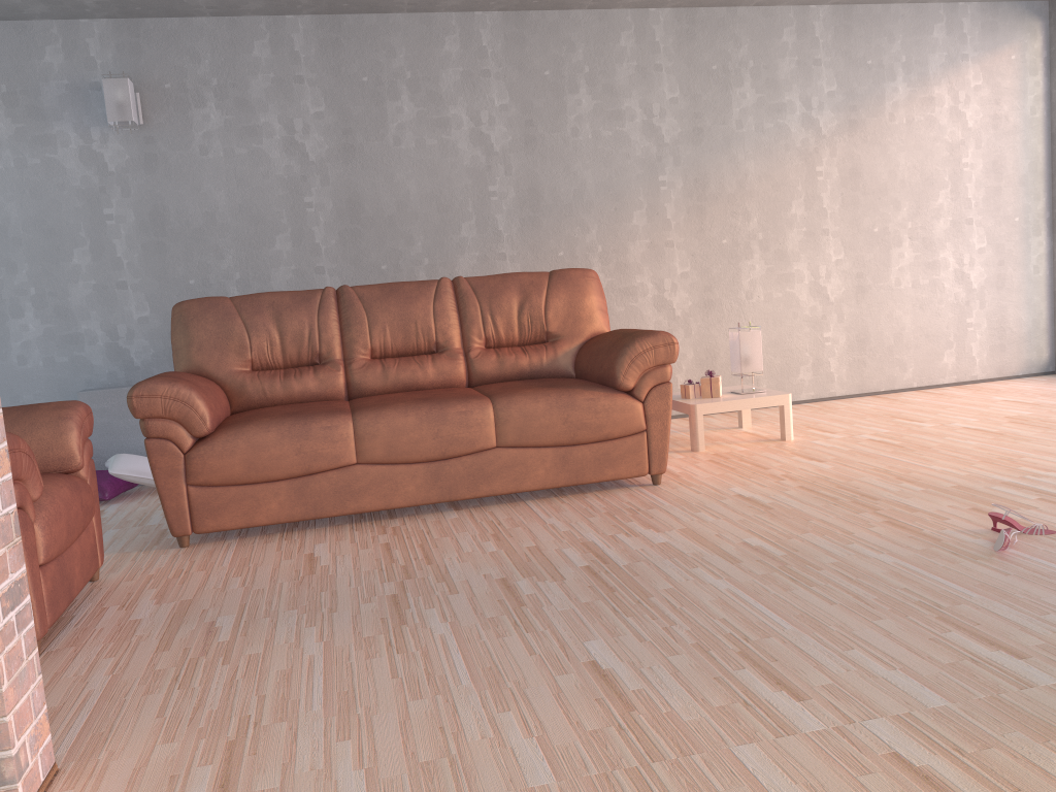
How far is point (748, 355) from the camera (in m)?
4.750
